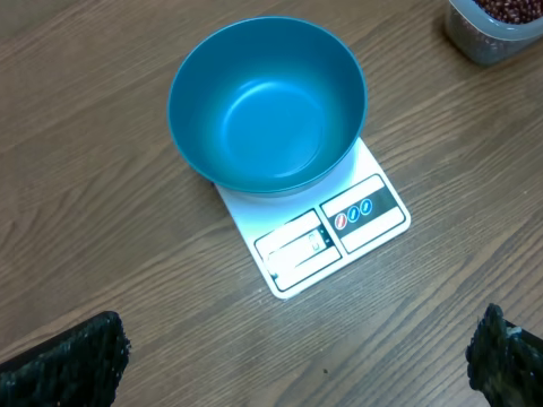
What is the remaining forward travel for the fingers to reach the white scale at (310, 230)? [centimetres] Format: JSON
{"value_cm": 23.6}
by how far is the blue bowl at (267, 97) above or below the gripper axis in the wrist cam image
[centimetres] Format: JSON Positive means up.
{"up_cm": 0.5}
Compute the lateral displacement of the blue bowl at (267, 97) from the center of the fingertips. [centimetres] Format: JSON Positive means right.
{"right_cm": -3.9}
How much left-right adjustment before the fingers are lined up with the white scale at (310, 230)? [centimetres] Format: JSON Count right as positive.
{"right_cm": 0.4}
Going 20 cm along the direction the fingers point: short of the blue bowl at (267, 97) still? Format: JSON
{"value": true}
